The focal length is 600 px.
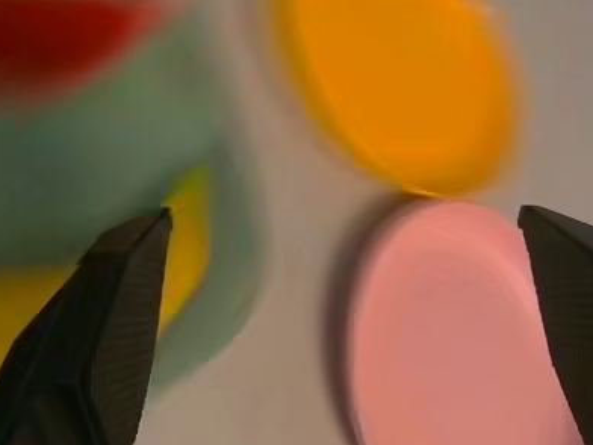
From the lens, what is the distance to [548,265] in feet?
0.378

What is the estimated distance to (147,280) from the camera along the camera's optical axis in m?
0.107

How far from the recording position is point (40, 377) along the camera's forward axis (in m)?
0.077

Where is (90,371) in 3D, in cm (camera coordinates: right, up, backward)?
(-2.7, -2.0, -7.9)

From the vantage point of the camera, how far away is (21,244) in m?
0.224

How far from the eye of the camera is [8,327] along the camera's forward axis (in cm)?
21.5

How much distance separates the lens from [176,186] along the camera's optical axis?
0.875ft

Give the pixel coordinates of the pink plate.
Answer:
[463,344]

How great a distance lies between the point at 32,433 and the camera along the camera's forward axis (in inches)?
2.92

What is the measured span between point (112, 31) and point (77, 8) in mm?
17

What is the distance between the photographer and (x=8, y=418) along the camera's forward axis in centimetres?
7.2

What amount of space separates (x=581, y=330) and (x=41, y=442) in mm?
85

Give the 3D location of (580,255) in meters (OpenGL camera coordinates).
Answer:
(0.049, -0.006, -0.102)
